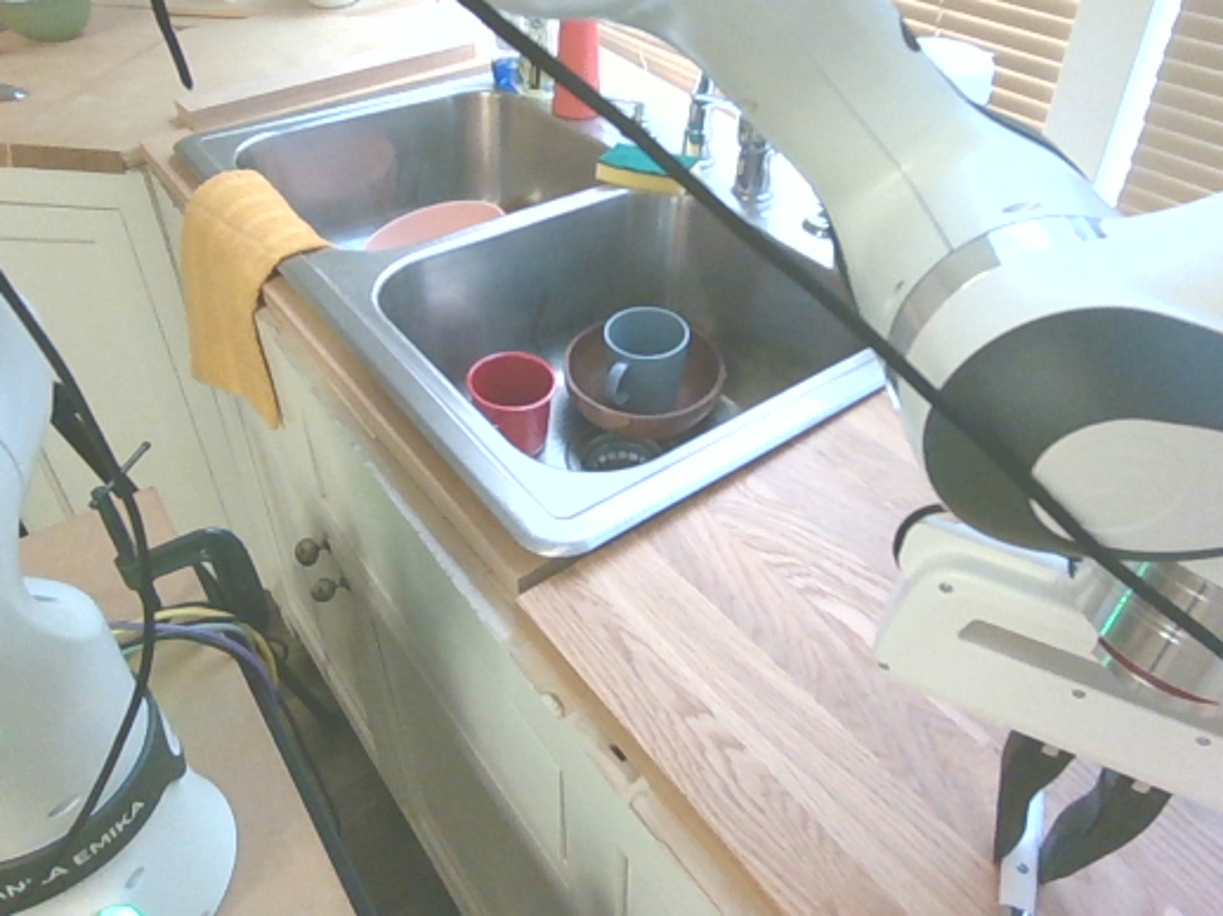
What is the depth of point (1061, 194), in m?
0.30
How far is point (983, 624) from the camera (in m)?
0.37
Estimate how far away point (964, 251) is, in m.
0.29
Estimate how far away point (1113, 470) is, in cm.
25.0
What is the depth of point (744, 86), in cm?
32.0
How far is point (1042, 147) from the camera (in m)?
0.34
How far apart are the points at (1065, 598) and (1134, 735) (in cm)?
6.5
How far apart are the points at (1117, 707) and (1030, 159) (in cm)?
21.3
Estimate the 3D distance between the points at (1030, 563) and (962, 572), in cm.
2.7
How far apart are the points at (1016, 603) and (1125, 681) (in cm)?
5.0
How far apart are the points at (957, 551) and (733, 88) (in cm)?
20.1
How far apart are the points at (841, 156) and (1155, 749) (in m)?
0.26
